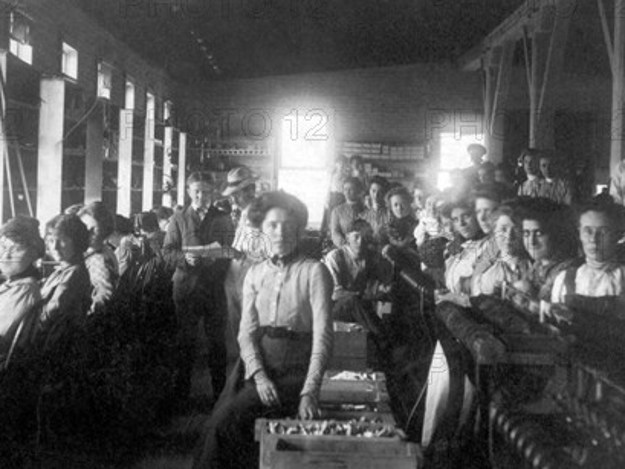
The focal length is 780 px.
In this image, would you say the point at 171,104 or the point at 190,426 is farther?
the point at 171,104

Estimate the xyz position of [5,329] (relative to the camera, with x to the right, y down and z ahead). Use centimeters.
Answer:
(-124, 38, 310)

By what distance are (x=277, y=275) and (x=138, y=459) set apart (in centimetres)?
138

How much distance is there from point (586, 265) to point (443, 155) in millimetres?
10940

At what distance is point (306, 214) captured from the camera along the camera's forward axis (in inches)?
132

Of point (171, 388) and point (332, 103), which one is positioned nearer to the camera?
point (171, 388)

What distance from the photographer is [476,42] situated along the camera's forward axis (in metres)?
12.3

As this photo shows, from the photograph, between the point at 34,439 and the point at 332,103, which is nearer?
the point at 34,439

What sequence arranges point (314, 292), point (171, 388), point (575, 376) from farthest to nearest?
point (171, 388) → point (314, 292) → point (575, 376)

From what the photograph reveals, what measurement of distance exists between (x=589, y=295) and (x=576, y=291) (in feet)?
0.50

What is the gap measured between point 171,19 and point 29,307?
6565 mm

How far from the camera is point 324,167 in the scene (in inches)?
553

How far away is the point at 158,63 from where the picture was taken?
41.0 ft

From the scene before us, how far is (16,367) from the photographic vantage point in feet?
9.78

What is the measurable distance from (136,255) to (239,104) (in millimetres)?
8638

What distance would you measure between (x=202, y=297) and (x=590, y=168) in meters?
7.69

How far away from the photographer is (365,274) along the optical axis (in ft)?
17.9

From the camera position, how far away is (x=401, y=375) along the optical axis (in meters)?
4.83

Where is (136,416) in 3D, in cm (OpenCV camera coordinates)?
(-99, 103, 439)

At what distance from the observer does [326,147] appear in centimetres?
1404

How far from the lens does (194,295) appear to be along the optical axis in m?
5.07

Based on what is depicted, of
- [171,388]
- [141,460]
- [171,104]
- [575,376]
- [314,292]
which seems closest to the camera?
[575,376]

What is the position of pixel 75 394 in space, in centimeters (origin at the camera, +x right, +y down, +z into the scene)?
(-120, 81, 390)
